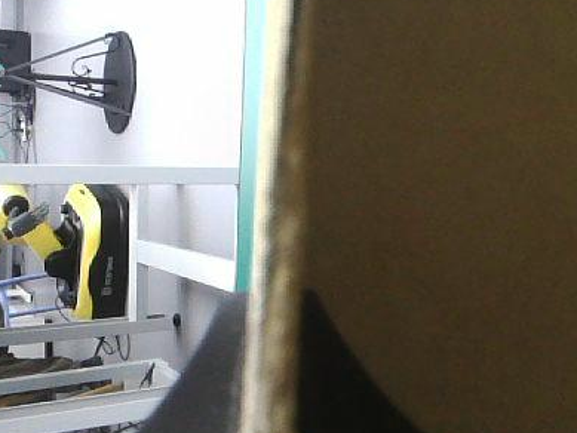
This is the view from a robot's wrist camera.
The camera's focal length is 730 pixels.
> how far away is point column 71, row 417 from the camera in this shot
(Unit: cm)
Around 157 centimetres
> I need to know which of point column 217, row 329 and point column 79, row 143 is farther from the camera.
Point column 79, row 143
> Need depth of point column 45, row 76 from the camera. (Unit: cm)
Around 306 centimetres
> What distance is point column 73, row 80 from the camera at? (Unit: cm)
Around 296 centimetres
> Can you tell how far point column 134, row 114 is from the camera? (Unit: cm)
Around 256 centimetres
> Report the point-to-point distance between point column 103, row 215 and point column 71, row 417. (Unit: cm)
Around 105 centimetres
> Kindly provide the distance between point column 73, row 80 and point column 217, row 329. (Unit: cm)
Around 304 centimetres
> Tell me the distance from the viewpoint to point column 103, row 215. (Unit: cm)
Around 251 centimetres
